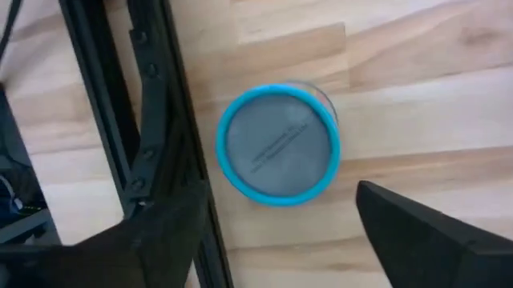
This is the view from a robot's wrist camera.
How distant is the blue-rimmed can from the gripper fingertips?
3.0 cm

